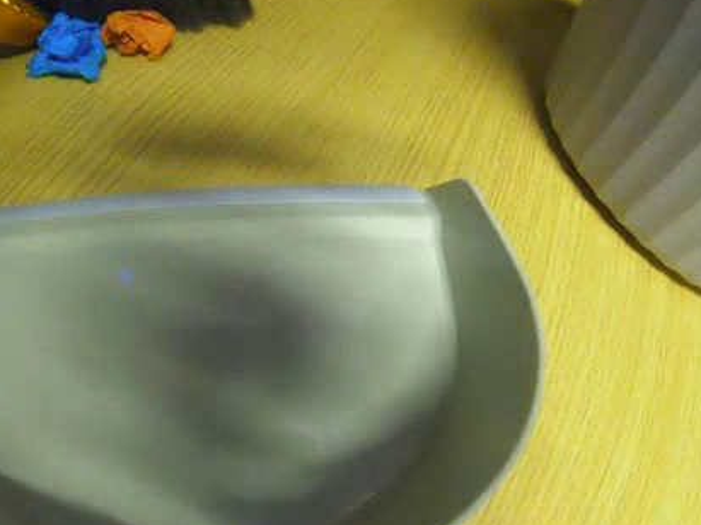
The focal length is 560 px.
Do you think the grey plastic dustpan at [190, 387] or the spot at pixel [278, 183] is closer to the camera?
The grey plastic dustpan at [190, 387]
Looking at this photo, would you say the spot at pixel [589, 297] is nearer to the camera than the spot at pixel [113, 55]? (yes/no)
Yes
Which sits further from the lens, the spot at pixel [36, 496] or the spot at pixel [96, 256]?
The spot at pixel [96, 256]
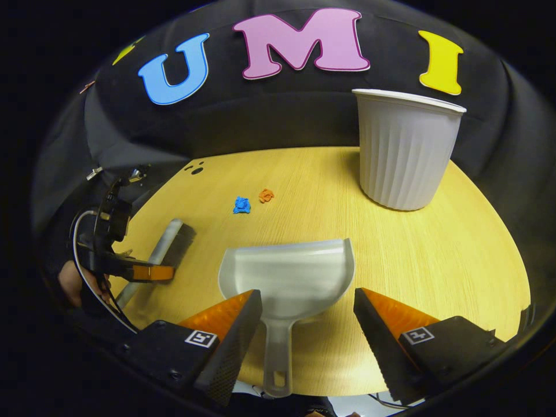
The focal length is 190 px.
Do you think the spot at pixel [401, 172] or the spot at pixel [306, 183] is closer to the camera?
The spot at pixel [401, 172]
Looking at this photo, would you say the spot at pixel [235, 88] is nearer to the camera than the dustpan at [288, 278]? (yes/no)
No
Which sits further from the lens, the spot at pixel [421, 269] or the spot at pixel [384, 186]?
The spot at pixel [384, 186]
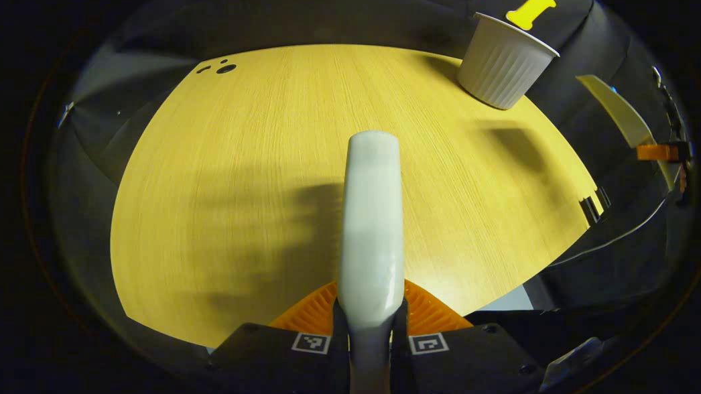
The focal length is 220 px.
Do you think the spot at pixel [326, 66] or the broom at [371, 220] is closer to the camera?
The broom at [371, 220]
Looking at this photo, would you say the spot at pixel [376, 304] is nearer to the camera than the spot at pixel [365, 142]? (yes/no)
Yes
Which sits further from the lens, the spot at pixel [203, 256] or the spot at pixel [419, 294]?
The spot at pixel [203, 256]
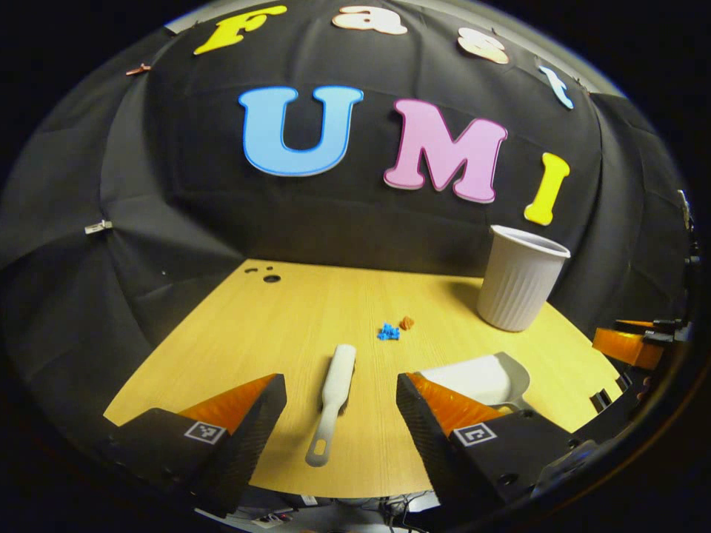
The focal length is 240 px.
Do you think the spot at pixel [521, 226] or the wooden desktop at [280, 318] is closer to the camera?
The wooden desktop at [280, 318]
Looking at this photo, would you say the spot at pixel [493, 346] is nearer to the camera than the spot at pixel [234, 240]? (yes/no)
Yes
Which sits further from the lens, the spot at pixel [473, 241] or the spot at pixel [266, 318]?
The spot at pixel [473, 241]
